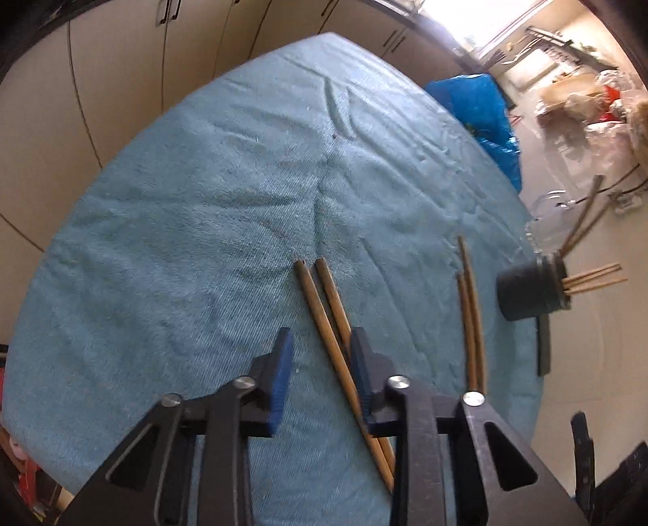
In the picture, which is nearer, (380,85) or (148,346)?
(148,346)

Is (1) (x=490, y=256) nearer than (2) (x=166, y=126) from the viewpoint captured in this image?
No

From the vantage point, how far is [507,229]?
346 mm

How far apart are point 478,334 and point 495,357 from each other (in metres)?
0.060

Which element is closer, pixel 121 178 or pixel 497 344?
pixel 121 178

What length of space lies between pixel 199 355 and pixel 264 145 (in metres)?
0.157

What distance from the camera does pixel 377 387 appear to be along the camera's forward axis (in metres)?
0.074

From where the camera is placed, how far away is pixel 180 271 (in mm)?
125

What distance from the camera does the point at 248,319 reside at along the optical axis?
0.137 m

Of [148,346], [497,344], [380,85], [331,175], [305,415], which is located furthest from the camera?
[380,85]

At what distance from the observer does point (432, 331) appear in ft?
0.647

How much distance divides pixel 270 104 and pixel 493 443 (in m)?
0.270

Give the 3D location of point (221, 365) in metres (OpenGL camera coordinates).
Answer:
(-0.055, -0.052, -0.122)

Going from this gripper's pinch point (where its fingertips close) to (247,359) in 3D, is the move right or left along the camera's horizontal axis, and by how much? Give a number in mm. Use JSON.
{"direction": "left", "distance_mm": 41}

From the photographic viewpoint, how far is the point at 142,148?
12.9 cm

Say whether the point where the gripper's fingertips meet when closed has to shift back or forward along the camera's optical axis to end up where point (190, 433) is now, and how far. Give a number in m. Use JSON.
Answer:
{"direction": "back", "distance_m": 0.070}

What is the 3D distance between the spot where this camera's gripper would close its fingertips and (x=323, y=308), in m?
0.028

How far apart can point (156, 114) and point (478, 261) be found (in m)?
1.258

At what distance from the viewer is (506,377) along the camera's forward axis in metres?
0.241

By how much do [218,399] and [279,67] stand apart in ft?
1.046

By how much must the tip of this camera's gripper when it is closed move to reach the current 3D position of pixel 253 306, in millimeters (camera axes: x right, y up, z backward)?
(-39, 14, -10)

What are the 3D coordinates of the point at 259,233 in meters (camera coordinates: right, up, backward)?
(-0.039, 0.024, -0.154)

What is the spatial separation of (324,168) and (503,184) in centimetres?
47.5

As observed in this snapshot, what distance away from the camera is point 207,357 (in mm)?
119

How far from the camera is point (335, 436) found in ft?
0.444

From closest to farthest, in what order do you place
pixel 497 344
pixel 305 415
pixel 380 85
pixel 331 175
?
pixel 305 415 < pixel 331 175 < pixel 497 344 < pixel 380 85

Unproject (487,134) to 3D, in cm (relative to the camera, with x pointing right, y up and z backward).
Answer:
(54.7, 44.7, -59.2)
